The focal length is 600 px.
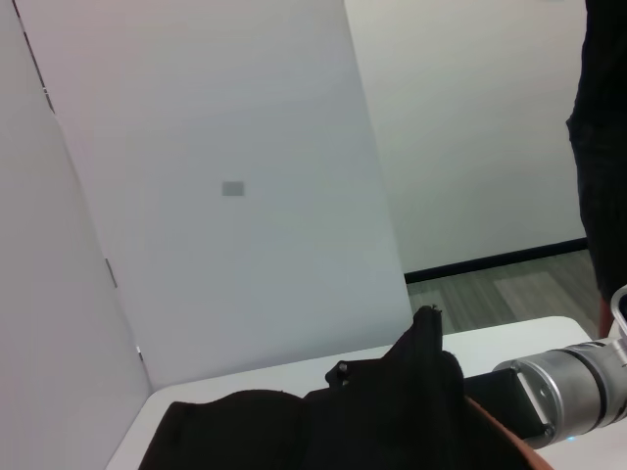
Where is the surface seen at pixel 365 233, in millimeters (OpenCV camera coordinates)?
(83, -6, 843)

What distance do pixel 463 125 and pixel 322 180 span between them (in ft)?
6.466

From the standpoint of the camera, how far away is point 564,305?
2.559 metres

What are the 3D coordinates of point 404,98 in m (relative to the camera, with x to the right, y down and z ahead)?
(0.418, -0.602, 2.582)

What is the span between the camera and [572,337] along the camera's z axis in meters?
0.762

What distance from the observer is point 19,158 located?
70.4 centimetres

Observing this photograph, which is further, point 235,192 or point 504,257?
point 504,257

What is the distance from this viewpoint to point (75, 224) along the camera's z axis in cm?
79.8

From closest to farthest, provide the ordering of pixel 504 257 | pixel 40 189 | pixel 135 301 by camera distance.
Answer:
1. pixel 40 189
2. pixel 135 301
3. pixel 504 257

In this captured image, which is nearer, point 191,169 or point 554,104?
point 191,169

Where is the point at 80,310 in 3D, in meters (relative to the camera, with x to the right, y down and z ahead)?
(-0.290, 0.094, 0.771)

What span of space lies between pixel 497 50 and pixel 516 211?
0.738 meters

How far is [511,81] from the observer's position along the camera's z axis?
2.568 m

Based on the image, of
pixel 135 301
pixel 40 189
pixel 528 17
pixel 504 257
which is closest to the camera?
pixel 40 189

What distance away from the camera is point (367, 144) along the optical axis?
0.811 metres

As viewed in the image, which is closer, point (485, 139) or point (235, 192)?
point (235, 192)

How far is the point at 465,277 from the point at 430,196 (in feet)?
1.844

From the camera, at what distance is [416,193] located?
275.0 cm

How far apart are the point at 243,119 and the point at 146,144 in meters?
0.136

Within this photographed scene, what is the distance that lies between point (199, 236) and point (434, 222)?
210.8 centimetres

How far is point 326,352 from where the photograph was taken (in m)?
0.889

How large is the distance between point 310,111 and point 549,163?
2205 millimetres

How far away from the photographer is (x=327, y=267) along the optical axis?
2.810 ft
